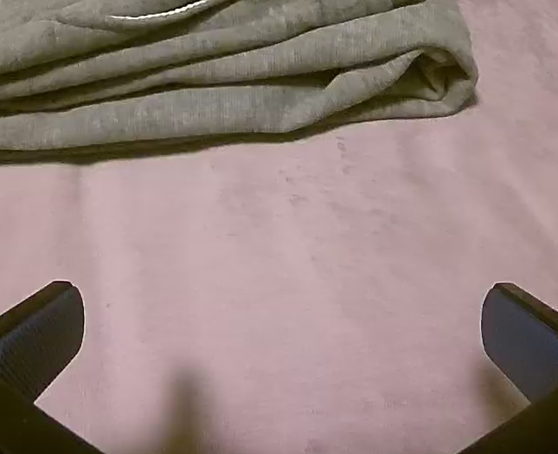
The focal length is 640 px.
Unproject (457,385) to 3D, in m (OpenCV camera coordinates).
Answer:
(0.070, 0.064, 0.240)

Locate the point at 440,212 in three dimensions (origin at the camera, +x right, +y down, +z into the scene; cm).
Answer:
(7.5, -0.6, 28.8)

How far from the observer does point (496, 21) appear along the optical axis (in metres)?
0.35

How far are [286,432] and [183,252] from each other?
9.5 cm

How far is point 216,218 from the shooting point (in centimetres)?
29.5

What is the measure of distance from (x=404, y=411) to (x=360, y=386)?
0.066 feet

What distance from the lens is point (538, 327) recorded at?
0.360 feet

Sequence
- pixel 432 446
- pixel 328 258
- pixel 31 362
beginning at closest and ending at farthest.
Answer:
pixel 31 362, pixel 432 446, pixel 328 258

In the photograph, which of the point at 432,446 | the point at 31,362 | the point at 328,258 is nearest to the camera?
the point at 31,362

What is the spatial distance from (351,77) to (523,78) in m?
0.10

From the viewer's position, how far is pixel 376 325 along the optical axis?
258 millimetres

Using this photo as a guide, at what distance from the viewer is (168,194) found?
30.4 centimetres

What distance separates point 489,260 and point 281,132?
11.8 centimetres

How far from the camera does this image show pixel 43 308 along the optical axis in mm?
116

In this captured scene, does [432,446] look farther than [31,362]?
Yes

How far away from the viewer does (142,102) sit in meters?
0.30

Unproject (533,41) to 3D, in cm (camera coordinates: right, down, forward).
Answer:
(15.1, -10.6, 34.3)

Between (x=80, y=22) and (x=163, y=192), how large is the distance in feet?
0.30

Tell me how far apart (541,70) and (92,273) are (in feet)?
0.86

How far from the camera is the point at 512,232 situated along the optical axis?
0.910 ft

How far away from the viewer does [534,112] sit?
31.6cm

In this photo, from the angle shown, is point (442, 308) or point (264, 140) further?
point (264, 140)
